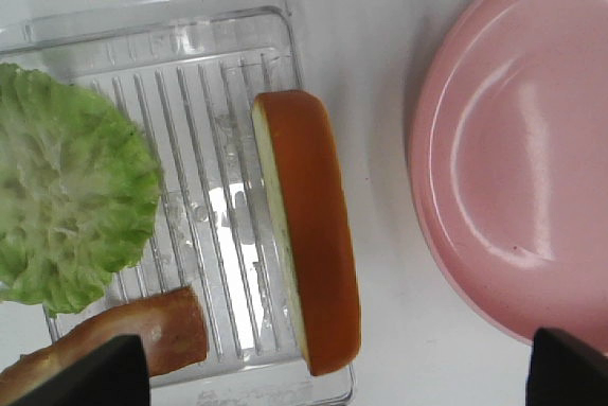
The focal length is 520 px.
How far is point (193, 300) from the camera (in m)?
0.287
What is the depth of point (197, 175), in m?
0.282
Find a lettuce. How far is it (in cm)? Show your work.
Position in the image: (68, 200)
Edge pixels: (80, 87), (80, 311)
Span in pixels = 311 - 87 = 224 px
True span ≈ 11.2 cm
Distance = focal length * true span / span in pixels = 520 * 11.2 / 224 = 26.0 cm
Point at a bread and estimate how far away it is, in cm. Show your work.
Position in the image: (311, 270)
Edge pixels: (285, 91), (341, 368)
Span in pixels = sqrt((341 - 285)^2 + (368 - 91)^2) = 283 px
True span ≈ 9.2 cm
Distance = focal length * true span / span in pixels = 520 * 9.2 / 283 = 16.9 cm
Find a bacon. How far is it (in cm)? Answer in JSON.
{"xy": [175, 328], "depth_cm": 28.6}
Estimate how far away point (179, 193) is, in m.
0.282
